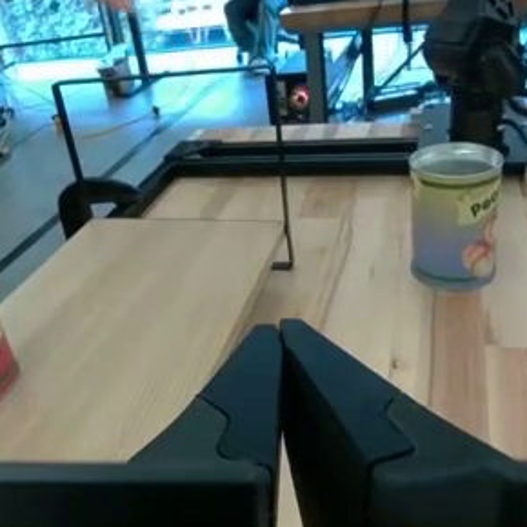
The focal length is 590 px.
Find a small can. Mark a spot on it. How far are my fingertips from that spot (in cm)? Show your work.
Where the fingertips would meet: at (274, 346), depth: about 11.0 cm
Small can: at (455, 166), depth: about 45.9 cm
Forward = object depth - fingertip depth = 45.9 - 11.0 = 34.9 cm
Right of the fingertips: about 17.4 cm
Down from the fingertips: about -7.9 cm
Total distance = sqrt(forward^2 + right^2 + down^2) = sqrt(34.9^2 + 17.4^2 + (-7.9)^2) = 39.8 cm
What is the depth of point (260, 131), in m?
0.843
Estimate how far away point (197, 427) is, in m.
0.066
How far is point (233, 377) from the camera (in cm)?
8.0
